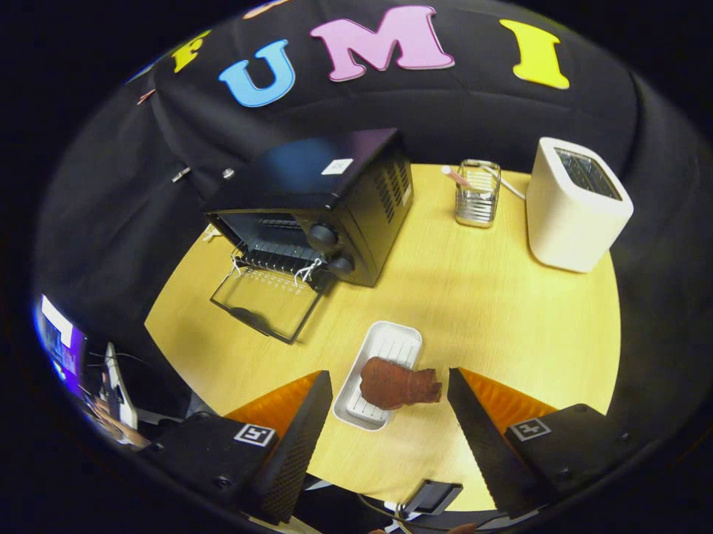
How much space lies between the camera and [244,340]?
425 millimetres

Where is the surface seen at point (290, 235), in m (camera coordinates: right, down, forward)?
(-0.145, -0.079, 0.512)

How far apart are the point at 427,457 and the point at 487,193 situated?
1.577 feet

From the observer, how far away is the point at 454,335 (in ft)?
1.003

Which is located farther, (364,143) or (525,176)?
(525,176)

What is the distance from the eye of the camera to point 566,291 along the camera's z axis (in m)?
0.273

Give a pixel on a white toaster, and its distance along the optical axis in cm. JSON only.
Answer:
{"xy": [575, 204], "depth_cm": 19.5}

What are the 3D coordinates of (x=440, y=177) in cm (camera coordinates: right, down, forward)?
(19.7, -25.4, 53.3)

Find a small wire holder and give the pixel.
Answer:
[477, 194]

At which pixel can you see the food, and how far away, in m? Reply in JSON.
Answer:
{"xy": [397, 383], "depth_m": 0.247}

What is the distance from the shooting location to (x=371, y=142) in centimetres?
33.7

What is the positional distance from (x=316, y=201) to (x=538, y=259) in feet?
1.184

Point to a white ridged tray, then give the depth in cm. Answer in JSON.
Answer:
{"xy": [382, 348], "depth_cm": 30.2}

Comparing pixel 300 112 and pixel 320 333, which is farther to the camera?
pixel 300 112

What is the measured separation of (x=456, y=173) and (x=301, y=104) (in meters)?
0.632

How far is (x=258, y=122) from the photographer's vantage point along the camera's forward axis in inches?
27.80

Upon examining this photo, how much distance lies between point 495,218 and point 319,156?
13.67 inches

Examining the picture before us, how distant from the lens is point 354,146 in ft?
1.115

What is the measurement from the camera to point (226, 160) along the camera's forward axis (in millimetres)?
894

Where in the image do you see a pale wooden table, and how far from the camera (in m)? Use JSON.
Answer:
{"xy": [497, 311], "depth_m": 0.302}

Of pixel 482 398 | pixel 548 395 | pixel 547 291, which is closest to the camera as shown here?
pixel 482 398

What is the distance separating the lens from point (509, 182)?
45.7 centimetres
